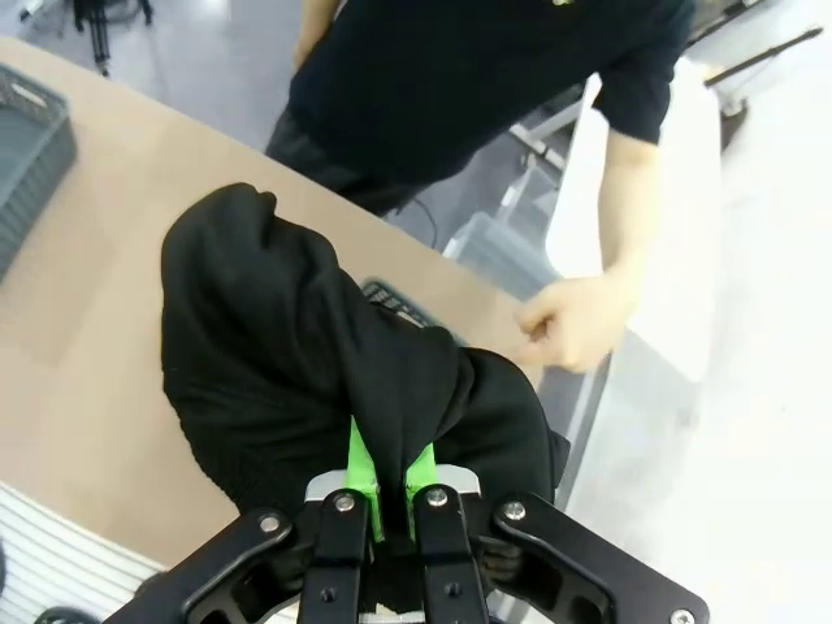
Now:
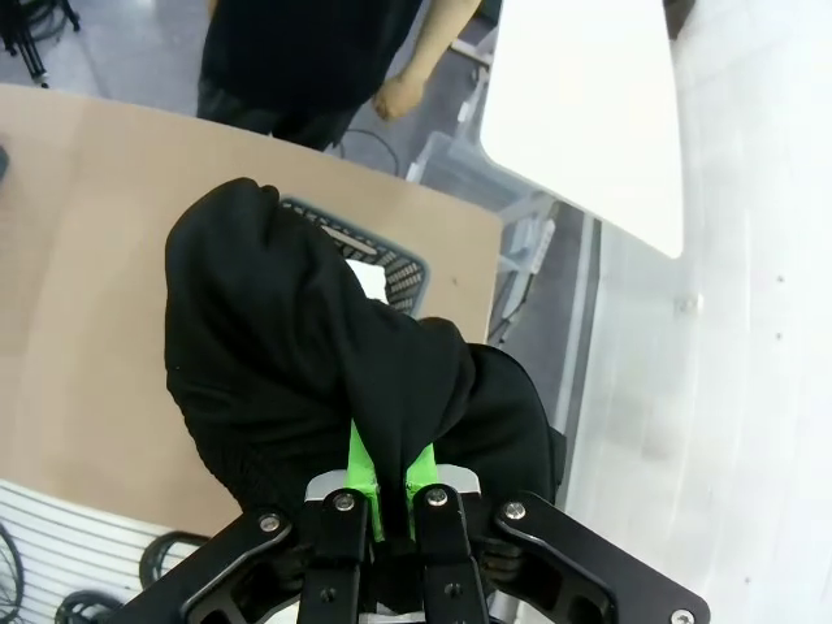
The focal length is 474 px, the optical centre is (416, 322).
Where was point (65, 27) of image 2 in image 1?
[137, 18]
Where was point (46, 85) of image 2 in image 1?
[107, 72]
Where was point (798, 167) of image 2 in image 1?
[818, 303]
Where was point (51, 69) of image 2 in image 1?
[115, 57]
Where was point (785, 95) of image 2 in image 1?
[817, 231]
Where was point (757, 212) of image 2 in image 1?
[771, 342]
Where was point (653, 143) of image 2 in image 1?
[692, 268]
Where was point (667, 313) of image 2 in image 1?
[668, 426]
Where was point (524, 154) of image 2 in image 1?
[582, 265]
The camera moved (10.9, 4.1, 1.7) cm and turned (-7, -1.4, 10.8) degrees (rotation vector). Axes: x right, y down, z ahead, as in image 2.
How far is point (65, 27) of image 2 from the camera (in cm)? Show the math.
Same point in image 1: (137, 18)
Lens distortion: too large to triangulate
Estimated depth ≈ 123.6 cm
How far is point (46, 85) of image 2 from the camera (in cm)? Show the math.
Same point in image 1: (107, 72)
Lens distortion: too large to triangulate
Estimated depth ≈ 120.9 cm
